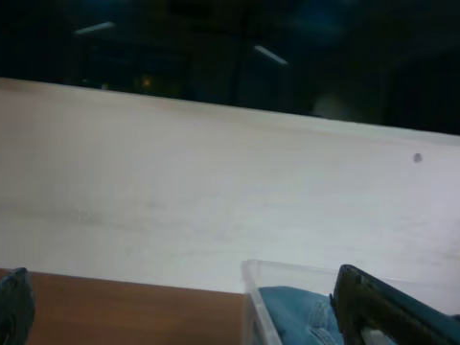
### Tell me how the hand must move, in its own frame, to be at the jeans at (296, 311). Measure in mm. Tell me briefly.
Approximately 139 mm right, 258 mm down and 204 mm forward.

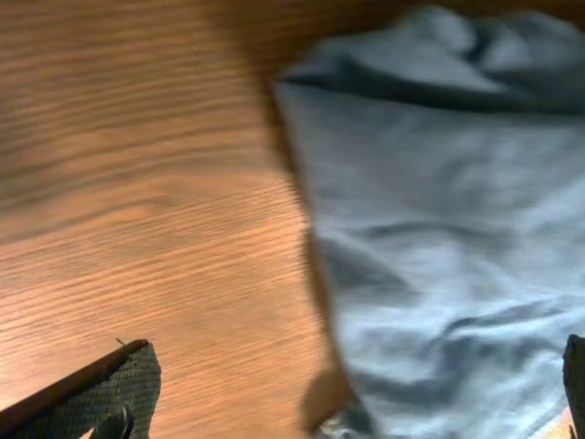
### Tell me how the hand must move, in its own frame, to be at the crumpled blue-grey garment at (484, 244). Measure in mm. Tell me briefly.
Approximately 49 mm right, 4 mm up and 54 mm forward.

